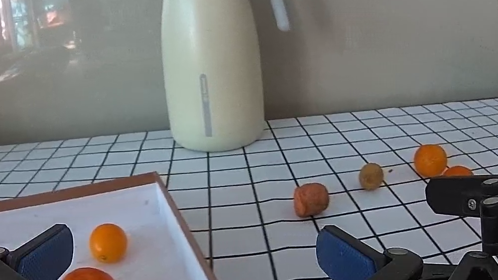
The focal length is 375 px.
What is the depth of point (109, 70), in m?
0.598
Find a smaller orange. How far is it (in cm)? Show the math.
Location: (108, 242)
Opposite edges: (89, 243), (128, 243)
Size in the image = 128 - 89 = 39 px
Physical size ≈ 3.1 cm
Distance = focal length × physical size / size in the image = 375 × 3.1 / 39 = 29.8 cm
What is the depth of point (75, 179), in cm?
45.1
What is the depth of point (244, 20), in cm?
45.3
